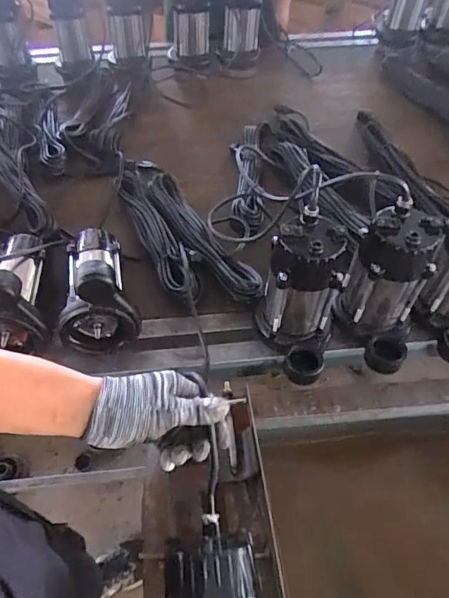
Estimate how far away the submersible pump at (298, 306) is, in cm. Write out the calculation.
Opposite edges: (330, 219), (288, 377)
True size ≈ 23.0 cm
Apparent size = sqrt((330 - 288)^2 + (377 - 219)^2) = 163 px
Focal length ≈ 450 px
Distance from the camera = focal length * true size / apparent size = 450 * 23.0 / 163 = 63.5 cm
